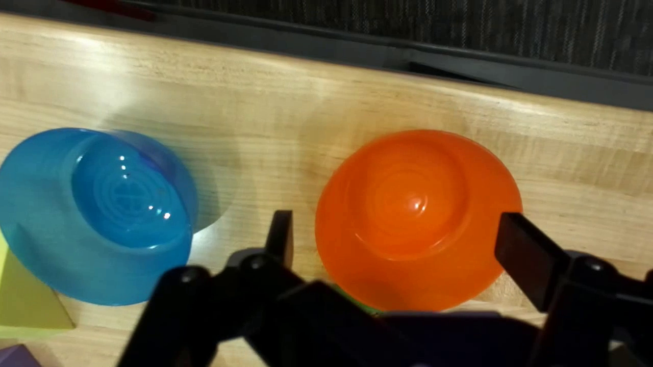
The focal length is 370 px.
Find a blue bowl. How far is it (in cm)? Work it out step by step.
Location: (127, 193)
Endpoints: (89, 302), (103, 131)
Apparent span = sqrt((103 - 89)^2 + (302 - 131)^2) = 172 px
True span ≈ 11.3 cm
Depth = focal length * true span / apparent span = 370 * 11.3 / 172 = 24.3 cm
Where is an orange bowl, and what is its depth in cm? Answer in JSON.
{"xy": [408, 204], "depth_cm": 26.3}
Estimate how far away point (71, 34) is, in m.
0.23
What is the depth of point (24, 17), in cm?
23.1
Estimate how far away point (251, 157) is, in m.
0.26
